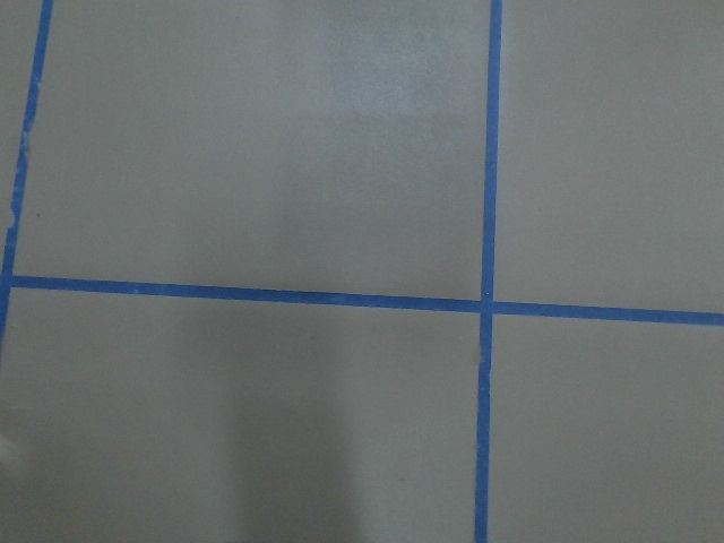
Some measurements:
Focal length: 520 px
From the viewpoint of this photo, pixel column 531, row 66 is 45.0 centimetres away.
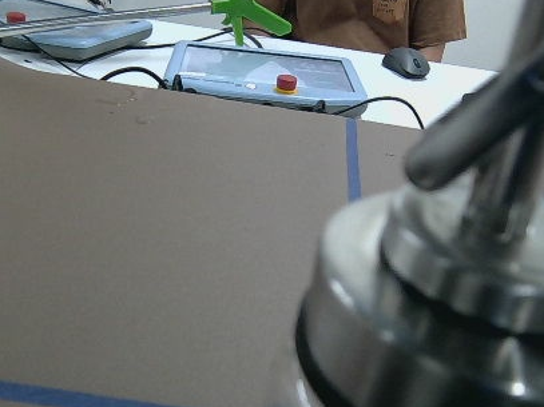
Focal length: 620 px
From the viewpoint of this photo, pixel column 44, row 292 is 32.4 centimetres away.
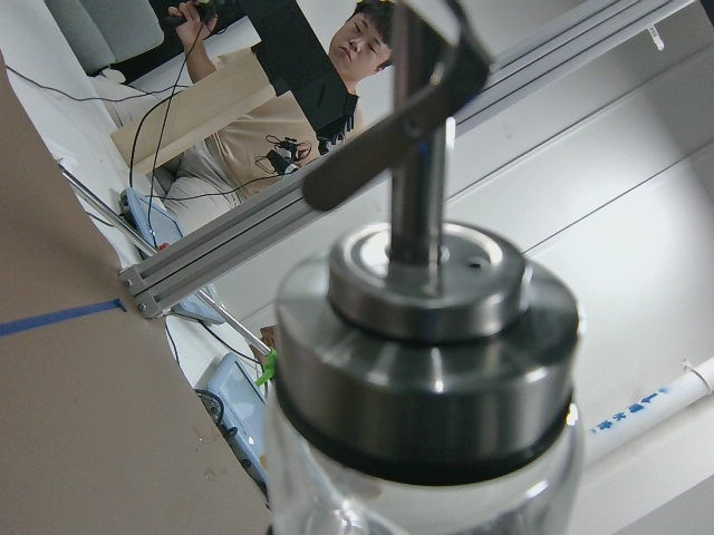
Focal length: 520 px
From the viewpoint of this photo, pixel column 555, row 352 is 17.3 centimetres away.
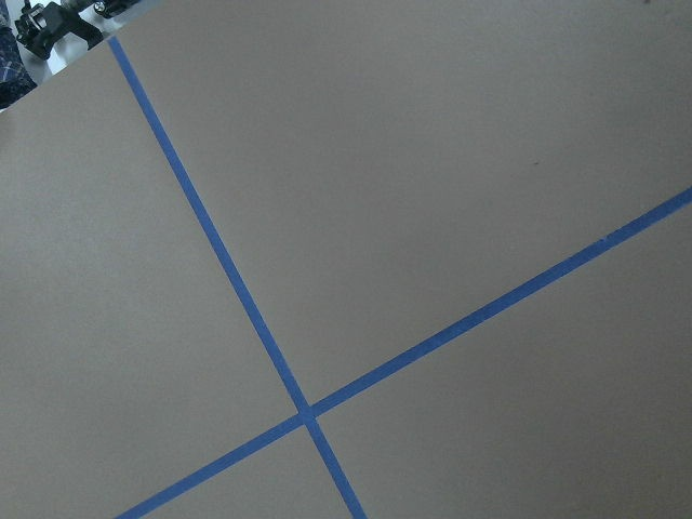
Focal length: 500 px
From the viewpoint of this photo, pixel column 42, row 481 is 43.7 centimetres away.
